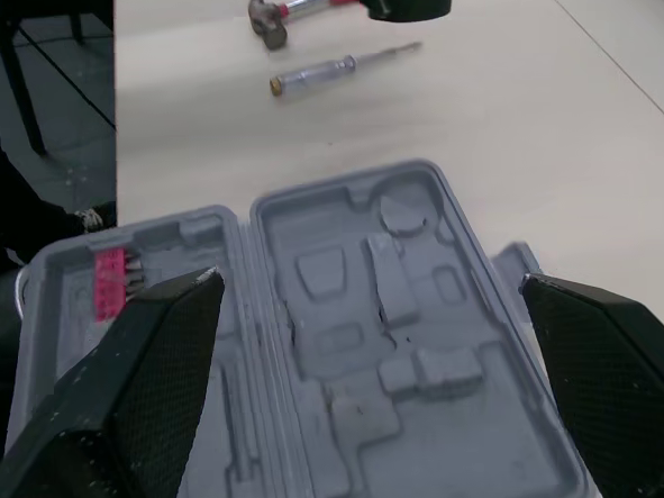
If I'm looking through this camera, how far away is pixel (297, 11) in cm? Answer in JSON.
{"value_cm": 40.1}

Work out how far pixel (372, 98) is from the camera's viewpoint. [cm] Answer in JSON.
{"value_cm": 33.6}

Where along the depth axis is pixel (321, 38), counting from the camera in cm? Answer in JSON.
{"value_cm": 37.8}

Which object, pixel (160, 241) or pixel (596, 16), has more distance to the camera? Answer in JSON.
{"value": "pixel (596, 16)"}

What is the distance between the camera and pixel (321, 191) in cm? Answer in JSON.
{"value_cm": 27.1}

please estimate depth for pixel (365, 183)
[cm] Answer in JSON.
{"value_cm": 27.4}

